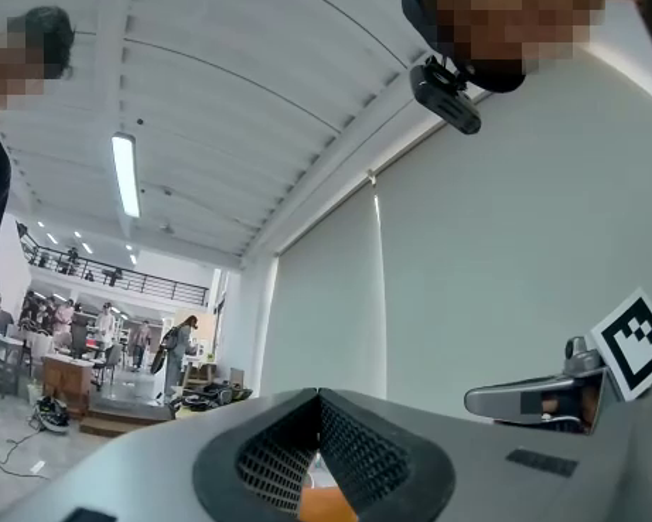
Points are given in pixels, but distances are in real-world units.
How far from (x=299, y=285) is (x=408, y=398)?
1.44 m

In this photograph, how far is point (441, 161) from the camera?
1.15m

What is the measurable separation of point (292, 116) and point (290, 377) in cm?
215.0

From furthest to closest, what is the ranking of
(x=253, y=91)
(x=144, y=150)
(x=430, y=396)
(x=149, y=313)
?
(x=149, y=313) → (x=144, y=150) → (x=253, y=91) → (x=430, y=396)

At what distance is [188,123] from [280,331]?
2084 mm

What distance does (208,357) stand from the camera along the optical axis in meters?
3.28

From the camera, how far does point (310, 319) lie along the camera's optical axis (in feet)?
5.76

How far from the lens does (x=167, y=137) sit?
1470 mm

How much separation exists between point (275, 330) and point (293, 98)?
2.13m

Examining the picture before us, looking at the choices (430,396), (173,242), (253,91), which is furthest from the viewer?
(173,242)

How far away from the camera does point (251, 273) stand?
2981 mm

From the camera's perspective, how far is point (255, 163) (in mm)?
1843

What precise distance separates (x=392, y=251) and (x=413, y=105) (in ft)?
3.21

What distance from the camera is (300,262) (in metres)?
2.19

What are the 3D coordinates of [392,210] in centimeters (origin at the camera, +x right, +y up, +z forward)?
(43.6, 33.8, 137.7)

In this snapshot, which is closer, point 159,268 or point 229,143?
point 229,143

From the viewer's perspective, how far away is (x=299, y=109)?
1.43 metres

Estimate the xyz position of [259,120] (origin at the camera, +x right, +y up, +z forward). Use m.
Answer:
(-0.499, 1.095, 1.481)

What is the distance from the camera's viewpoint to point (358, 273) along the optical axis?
4.826 feet

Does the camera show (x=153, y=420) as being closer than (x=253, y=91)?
No

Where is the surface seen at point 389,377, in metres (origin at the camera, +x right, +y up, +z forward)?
(0.346, -0.613, 1.023)

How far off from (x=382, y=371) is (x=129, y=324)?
18.253ft

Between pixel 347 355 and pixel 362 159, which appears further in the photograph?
pixel 362 159
